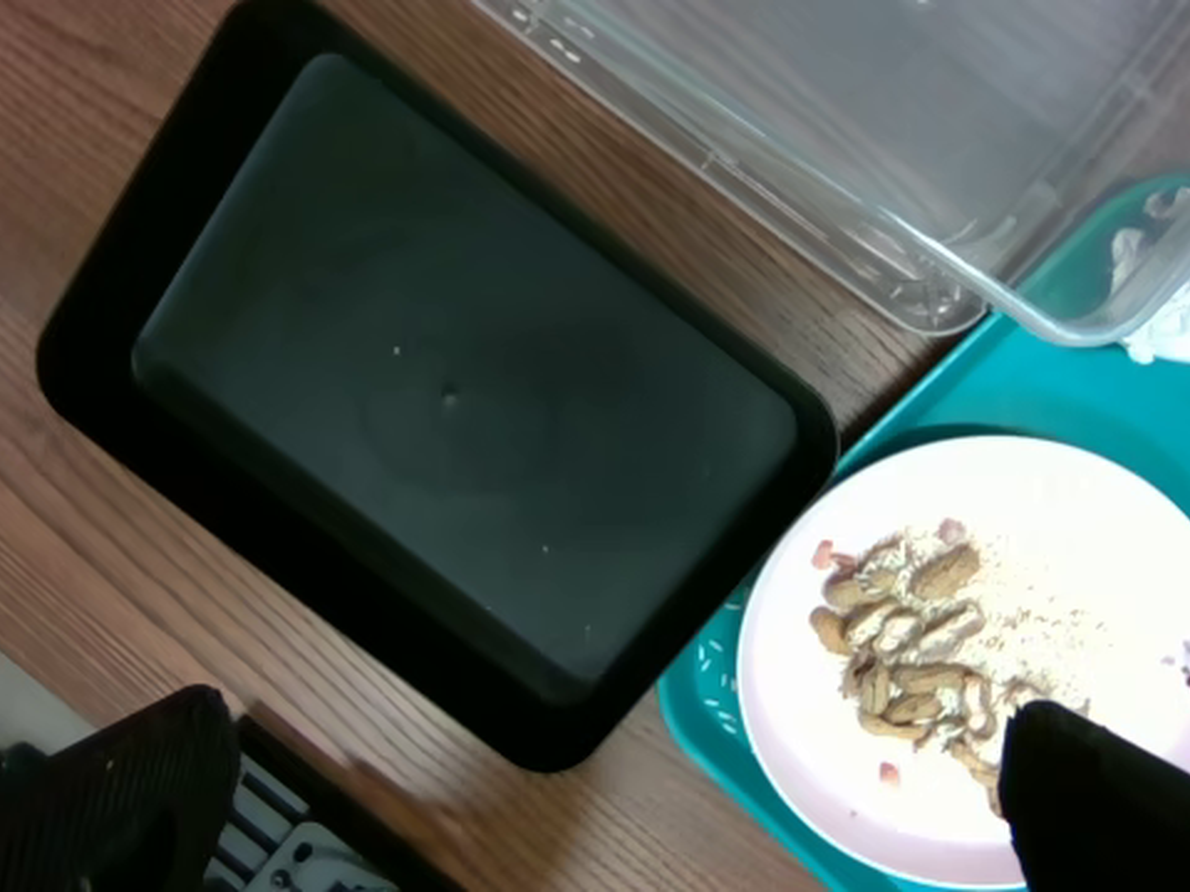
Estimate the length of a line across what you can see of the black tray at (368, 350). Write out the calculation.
Real size: about 27.3 cm
Opposite edges: (139, 171), (708, 614)
Apparent size = sqrt((708 - 139)^2 + (614 - 171)^2) = 721 px
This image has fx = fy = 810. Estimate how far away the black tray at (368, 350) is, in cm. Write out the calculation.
Depth = focal length * real size / apparent size = 810 * 27.3 / 721 = 30.7 cm
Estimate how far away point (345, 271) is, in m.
0.330
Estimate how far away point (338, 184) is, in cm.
32.4
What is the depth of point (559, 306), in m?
0.324
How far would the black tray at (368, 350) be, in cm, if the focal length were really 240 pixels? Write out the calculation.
Depth = focal length * real size / apparent size = 240 * 27.3 / 721 = 9.1 cm
